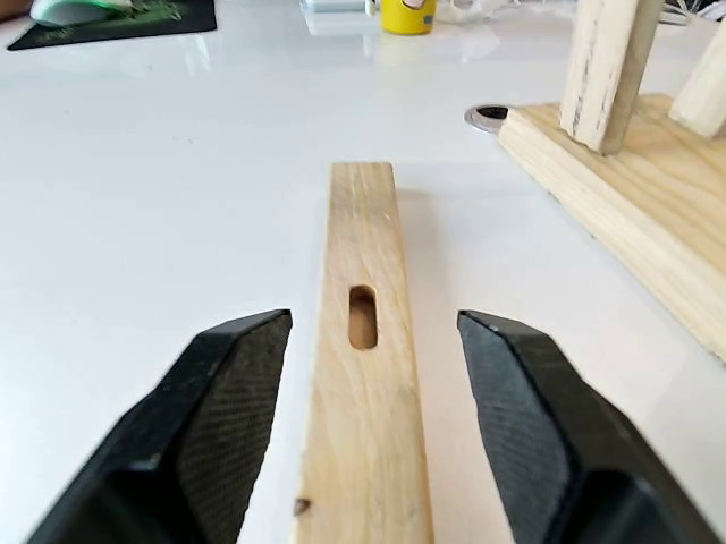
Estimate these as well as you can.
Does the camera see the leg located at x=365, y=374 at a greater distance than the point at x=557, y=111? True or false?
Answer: False
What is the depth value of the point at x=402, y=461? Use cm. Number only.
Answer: 9.6
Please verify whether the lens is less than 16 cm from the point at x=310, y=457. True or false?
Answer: True
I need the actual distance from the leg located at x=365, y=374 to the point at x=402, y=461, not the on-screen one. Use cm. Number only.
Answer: 2.8
